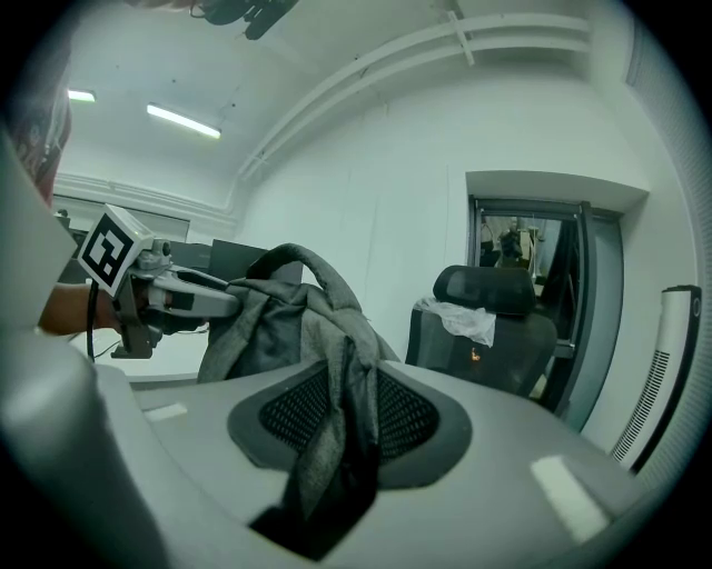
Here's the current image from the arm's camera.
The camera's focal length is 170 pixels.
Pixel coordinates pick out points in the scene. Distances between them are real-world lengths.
Q1. Point x=466, y=258 is how far from point x=243, y=161? Answer in a sentence.
A1. The vector from point x=243, y=161 to point x=466, y=258 has a length of 341.9 cm.

Q2. Point x=434, y=185 is how far from point x=229, y=210? Answer in a sentence.
A2. The vector from point x=229, y=210 to point x=434, y=185 has a length of 343.7 cm.

Q3. Point x=215, y=315 is how far from point x=490, y=295? Answer in a sentence.
A3. The vector from point x=490, y=295 to point x=215, y=315 has a length of 68.8 cm.

Q4. Tell me the distance from the camera to point x=466, y=258. Answer in a sentence.
A4. Seen from the camera, point x=466, y=258 lies at a depth of 71.8 cm.

Q5. What is the depth value of point x=434, y=185? Answer in a sentence.
A5. The range from the camera to point x=434, y=185 is 81.5 cm.

Q6. what depth is point x=288, y=239 at
Answer in a sentence.
A6. The camera is separated from point x=288, y=239 by 172.2 cm.

Q7. what's the gap in depth from point x=215, y=315 to point x=243, y=161
Answer in a sentence.
A7. Relative to point x=215, y=315, point x=243, y=161 is further back by 205.9 cm.

Q8. Depth to point x=490, y=295, please. Answer in a sentence.
A8. The depth of point x=490, y=295 is 47.4 cm.

